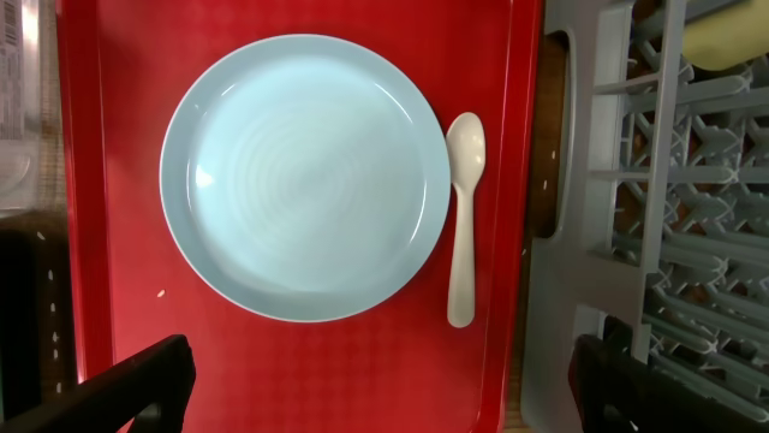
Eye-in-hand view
[request] To center the red serving tray at pixel (300, 360) on the gripper's axis, what sideways and vertical motion is required?
A) 6.1cm to the right and 14.8cm up B) 6.1cm to the left and 14.8cm down C) 6.1cm to the right and 14.8cm down D) 6.1cm to the left and 14.8cm up
[reply] B
[request] What is the remaining forward travel for the fingers to reach the grey dishwasher rack at pixel (562, 251)?
A) 16.7cm B) 10.7cm C) 6.8cm D) 26.1cm
[reply] A
[request] how should u move the fingers to reach the yellow cup at pixel (727, 35) (side, height, depth)
A) 22.0cm to the left, 6.8cm up and 20.3cm forward B) 22.0cm to the right, 6.8cm up and 20.3cm forward C) 22.0cm to the right, 6.8cm down and 20.3cm forward D) 22.0cm to the left, 6.8cm down and 20.3cm forward
[reply] B
[request] how far left-right is the white spoon at pixel (463, 217) relative to the hand
A) 5.7cm to the left B) 5.7cm to the right
[reply] B
[request] Going 30cm along the direction the fingers point: short of the pale blue plate at pixel (305, 175) still?
A) Yes B) No
[reply] B
